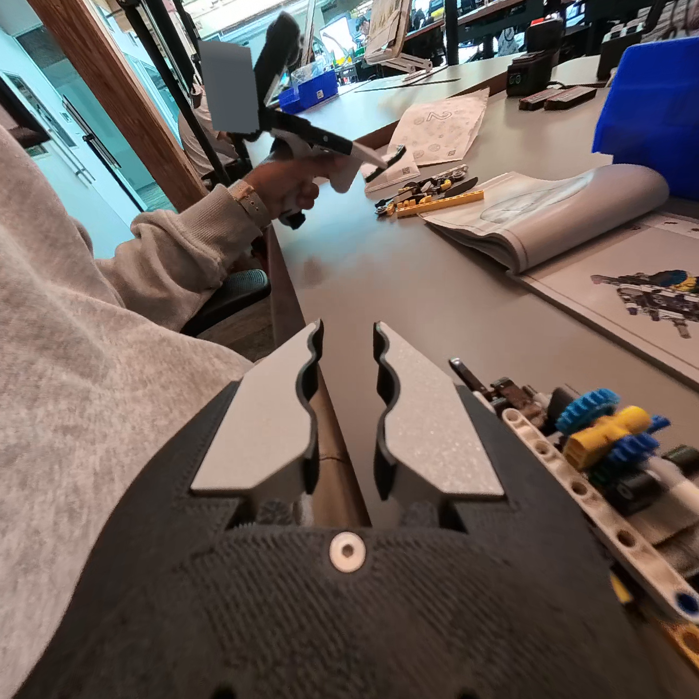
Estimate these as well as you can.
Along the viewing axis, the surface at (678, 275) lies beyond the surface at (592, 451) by 9 cm.
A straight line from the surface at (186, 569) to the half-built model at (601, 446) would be 12 cm long.
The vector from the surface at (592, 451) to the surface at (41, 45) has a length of 721 cm.
